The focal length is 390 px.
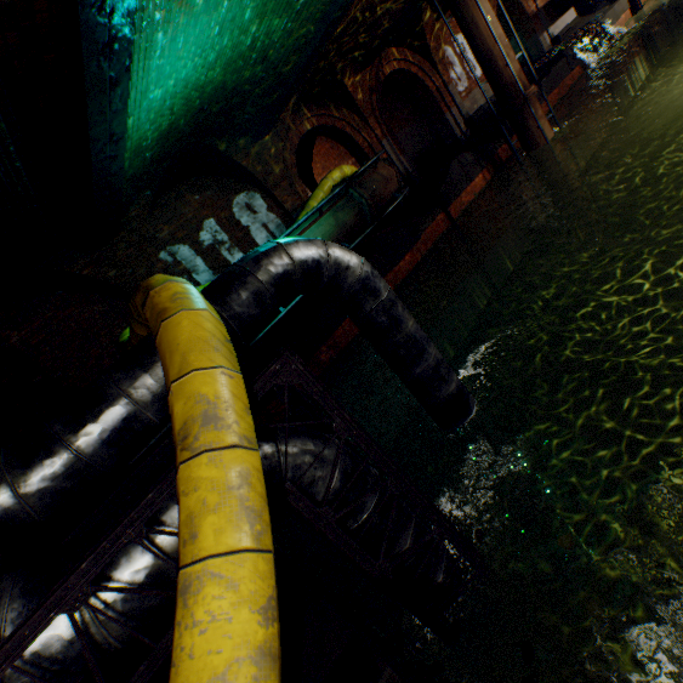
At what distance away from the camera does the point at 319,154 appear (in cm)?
2294

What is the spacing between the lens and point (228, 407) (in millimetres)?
2042

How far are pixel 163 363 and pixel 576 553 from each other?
682 cm

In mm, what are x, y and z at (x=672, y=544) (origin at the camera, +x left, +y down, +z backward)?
(-5297, 3244, -5956)

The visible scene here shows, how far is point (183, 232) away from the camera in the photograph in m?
10.9

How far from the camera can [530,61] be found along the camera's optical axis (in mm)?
22324

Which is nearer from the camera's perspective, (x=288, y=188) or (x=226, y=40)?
(x=226, y=40)

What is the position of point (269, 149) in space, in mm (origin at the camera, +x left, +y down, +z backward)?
(2066, -5566, -11514)

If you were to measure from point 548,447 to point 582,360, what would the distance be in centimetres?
275

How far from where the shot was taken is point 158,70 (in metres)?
5.35

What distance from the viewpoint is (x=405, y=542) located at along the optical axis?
10.1ft

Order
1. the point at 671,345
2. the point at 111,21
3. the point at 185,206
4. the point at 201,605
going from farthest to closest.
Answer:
the point at 185,206
the point at 671,345
the point at 111,21
the point at 201,605

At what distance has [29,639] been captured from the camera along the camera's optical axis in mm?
1852

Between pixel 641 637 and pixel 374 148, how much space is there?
14.8 metres

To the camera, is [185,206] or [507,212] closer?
[185,206]

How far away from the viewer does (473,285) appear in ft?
44.7

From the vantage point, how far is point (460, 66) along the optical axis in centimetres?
1738

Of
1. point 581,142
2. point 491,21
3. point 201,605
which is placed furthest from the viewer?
point 581,142

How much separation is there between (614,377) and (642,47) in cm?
2488

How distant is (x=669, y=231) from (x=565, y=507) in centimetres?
1005

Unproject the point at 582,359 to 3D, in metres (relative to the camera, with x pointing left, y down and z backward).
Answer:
(-6.43, 0.50, -10.10)

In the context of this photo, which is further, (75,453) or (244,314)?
(244,314)

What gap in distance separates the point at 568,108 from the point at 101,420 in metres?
22.0
